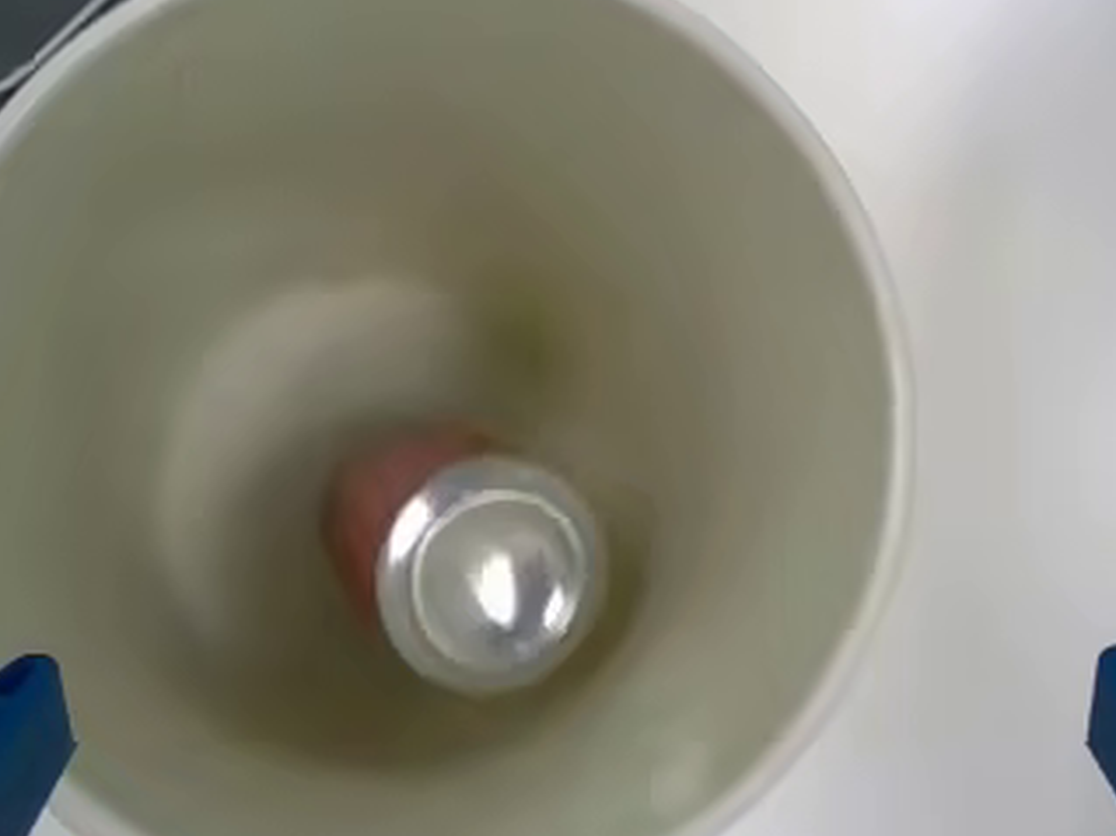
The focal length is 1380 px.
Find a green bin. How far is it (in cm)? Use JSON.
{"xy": [771, 229], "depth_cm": 33.1}
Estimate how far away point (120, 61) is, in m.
0.293
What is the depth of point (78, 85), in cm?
28.7
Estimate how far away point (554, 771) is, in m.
0.339
